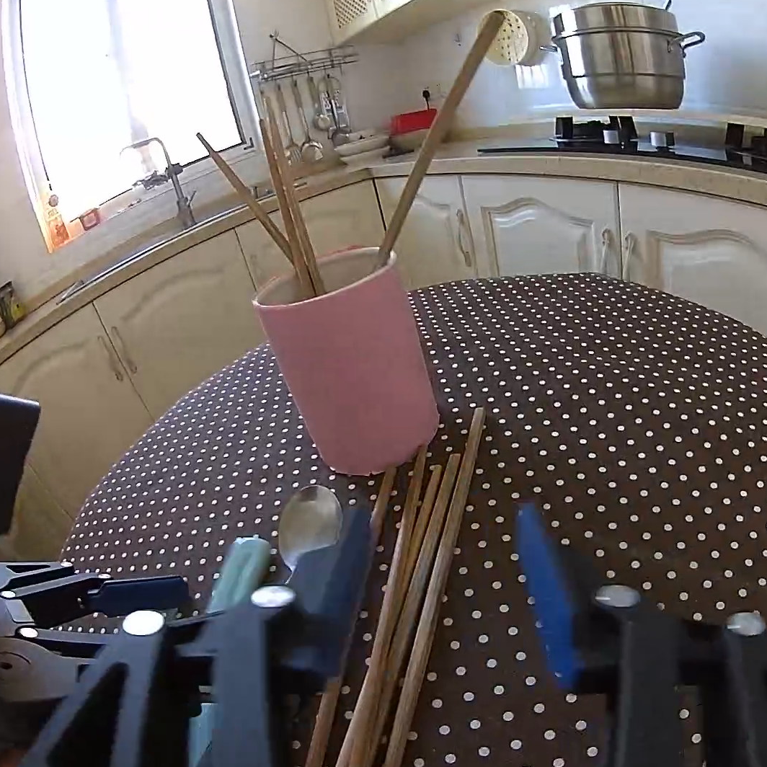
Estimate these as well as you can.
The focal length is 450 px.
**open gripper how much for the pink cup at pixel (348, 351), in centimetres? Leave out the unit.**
7.5

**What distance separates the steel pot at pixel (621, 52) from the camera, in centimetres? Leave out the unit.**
62.3

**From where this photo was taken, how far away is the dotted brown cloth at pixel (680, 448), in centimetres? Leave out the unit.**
21.5

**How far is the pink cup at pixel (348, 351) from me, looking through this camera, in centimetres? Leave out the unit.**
20.7

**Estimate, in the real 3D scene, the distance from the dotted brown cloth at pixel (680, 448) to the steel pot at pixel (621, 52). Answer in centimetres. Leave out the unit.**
84.9

